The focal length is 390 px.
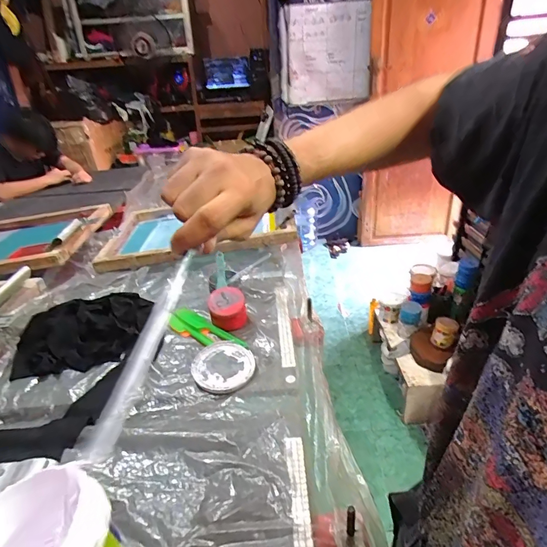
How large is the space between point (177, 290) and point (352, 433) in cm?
160.9

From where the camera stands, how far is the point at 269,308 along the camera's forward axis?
103.4 cm

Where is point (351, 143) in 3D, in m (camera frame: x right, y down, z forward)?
(0.081, -0.135, 0.405)

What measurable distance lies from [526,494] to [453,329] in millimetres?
1592

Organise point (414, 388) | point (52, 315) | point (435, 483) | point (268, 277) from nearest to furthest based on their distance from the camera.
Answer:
point (435, 483)
point (52, 315)
point (268, 277)
point (414, 388)

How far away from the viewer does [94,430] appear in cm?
71.7

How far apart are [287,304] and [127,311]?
0.414 metres

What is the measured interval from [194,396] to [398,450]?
1.174 meters

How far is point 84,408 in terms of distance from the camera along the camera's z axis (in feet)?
2.509

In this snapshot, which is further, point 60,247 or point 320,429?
point 60,247

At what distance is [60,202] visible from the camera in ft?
7.793

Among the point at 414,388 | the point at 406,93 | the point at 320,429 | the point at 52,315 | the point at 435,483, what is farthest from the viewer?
the point at 414,388

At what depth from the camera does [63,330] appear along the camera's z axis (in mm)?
971

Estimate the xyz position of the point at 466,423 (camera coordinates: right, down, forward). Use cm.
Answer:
(13.7, 10.7, 27.7)

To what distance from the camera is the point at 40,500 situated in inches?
10.33

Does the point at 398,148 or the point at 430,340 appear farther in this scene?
the point at 430,340

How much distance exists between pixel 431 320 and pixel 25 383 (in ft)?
5.527

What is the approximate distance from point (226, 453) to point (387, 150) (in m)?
0.540

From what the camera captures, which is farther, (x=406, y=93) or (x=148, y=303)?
(x=148, y=303)

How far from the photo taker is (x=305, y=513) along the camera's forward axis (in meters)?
0.575

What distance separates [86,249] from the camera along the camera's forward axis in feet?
4.764

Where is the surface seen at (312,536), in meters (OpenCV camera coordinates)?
(0.054, 0.367, 0.543)

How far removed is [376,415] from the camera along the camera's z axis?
69.97 inches
